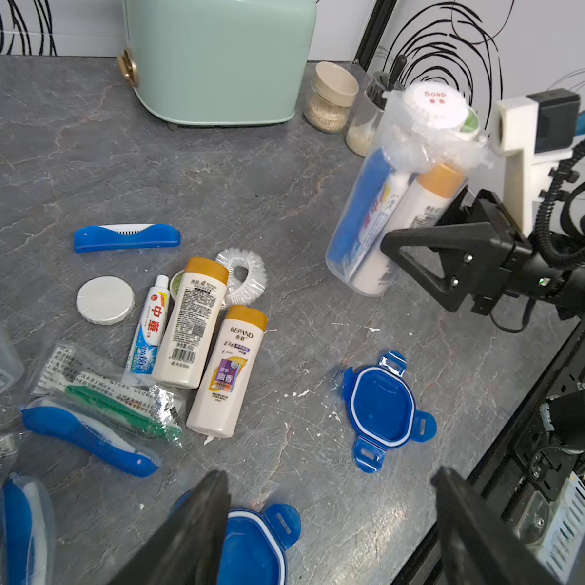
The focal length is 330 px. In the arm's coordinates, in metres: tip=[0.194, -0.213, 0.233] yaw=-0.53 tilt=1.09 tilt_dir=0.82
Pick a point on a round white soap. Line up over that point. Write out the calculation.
Round white soap: at (105, 301)
Where the gripper would land: (226, 508)
Error right in the image: about -0.137 m
Error up in the image: about 0.154 m
Image right, in the arm's axes = (cos(yaw), sin(yaw)) = (cos(-0.53), sin(-0.53)) = (0.863, -0.506)
Image up, in the arm's axes = (-sin(yaw), cos(yaw)) = (0.506, 0.863)
Move = error right * image right + error up * image up = -0.137 * (0.863, -0.506) + 0.154 * (0.506, 0.863) = (-0.040, 0.202) m
Goal = tip + move = (0.194, -0.213) + (-0.040, 0.202) = (0.154, -0.011) m
Distance to move = sqrt((-0.040)^2 + 0.202^2) = 0.206 m
Already lined up (within 0.02 m)? 0.206 >= 0.02, so no
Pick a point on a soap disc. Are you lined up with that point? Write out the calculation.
Soap disc: at (438, 103)
Where the gripper would land: (226, 508)
Error right in the image: about 0.074 m
Error up in the image: about 0.212 m
Image right, in the arm's axes = (cos(yaw), sin(yaw)) = (cos(-0.53), sin(-0.53)) = (0.863, -0.506)
Image up, in the arm's axes = (-sin(yaw), cos(yaw)) = (0.506, 0.863)
Move = error right * image right + error up * image up = 0.074 * (0.863, -0.506) + 0.212 * (0.506, 0.863) = (0.171, 0.146) m
Goal = tip + move = (0.194, -0.213) + (0.171, 0.146) = (0.365, -0.067) m
Distance to move = sqrt(0.171^2 + 0.146^2) = 0.225 m
Lined up (within 0.02 m)? 0.225 >= 0.02, so no
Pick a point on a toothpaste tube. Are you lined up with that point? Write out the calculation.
Toothpaste tube: at (151, 330)
Where the gripper would land: (226, 508)
Error right in the image: about -0.092 m
Error up in the image: about 0.133 m
Image right, in the arm's axes = (cos(yaw), sin(yaw)) = (cos(-0.53), sin(-0.53)) = (0.863, -0.506)
Image up, in the arm's axes = (-sin(yaw), cos(yaw)) = (0.506, 0.863)
Move = error right * image right + error up * image up = -0.092 * (0.863, -0.506) + 0.133 * (0.506, 0.863) = (-0.012, 0.161) m
Goal = tip + move = (0.194, -0.213) + (-0.012, 0.161) = (0.182, -0.052) m
Distance to move = sqrt((-0.012)^2 + 0.161^2) = 0.161 m
Lined up (within 0.02 m)? 0.161 >= 0.02, so no
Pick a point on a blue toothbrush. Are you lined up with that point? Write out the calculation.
Blue toothbrush: at (87, 437)
Where the gripper would land: (226, 508)
Error right in the image: about -0.112 m
Error up in the image: about 0.042 m
Image right, in the arm's axes = (cos(yaw), sin(yaw)) = (cos(-0.53), sin(-0.53)) = (0.863, -0.506)
Image up, in the arm's axes = (-sin(yaw), cos(yaw)) = (0.506, 0.863)
Move = error right * image right + error up * image up = -0.112 * (0.863, -0.506) + 0.042 * (0.506, 0.863) = (-0.075, 0.093) m
Goal = tip + move = (0.194, -0.213) + (-0.075, 0.093) = (0.119, -0.120) m
Distance to move = sqrt((-0.075)^2 + 0.093^2) = 0.119 m
Lined up (within 0.02 m)? 0.119 >= 0.02, so no
